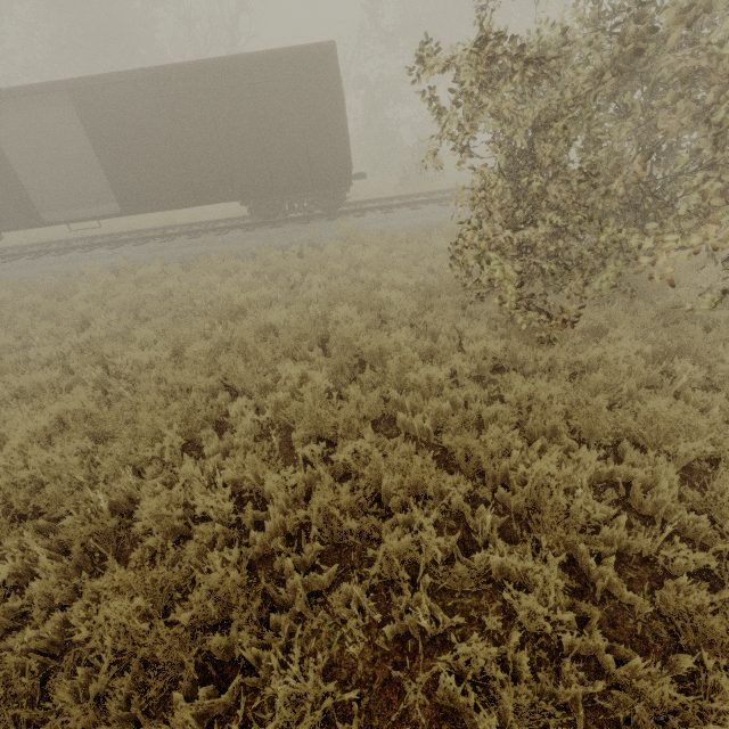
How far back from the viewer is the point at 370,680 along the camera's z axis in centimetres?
283

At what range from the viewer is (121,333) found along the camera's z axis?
8000 mm

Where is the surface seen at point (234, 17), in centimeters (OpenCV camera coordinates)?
(-708, -1882, 1978)

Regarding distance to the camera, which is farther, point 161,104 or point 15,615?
point 161,104

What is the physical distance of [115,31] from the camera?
21.8 m

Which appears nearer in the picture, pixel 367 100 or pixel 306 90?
pixel 306 90

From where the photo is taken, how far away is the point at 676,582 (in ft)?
9.66

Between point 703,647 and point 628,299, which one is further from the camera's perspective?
point 628,299

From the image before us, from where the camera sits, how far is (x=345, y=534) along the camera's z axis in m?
3.86

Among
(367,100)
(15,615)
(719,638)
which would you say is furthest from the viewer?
(367,100)

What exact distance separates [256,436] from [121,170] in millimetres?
11657

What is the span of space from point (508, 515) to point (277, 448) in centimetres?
288

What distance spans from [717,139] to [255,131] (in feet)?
37.1

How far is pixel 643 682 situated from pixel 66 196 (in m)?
21.1

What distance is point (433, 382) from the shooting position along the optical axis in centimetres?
515

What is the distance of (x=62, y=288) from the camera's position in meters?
10.9

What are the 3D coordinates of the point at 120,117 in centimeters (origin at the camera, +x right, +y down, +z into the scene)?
(-737, -744, 1100)

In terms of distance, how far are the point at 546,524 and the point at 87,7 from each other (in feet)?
109

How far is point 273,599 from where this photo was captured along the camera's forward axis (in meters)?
3.34

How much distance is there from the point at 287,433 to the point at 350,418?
108cm

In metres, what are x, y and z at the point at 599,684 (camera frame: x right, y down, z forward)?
(1.58, 2.14, 2.44)

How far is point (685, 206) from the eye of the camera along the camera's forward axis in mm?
4531

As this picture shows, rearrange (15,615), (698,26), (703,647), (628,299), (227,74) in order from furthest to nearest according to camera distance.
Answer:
(227,74), (628,299), (698,26), (15,615), (703,647)
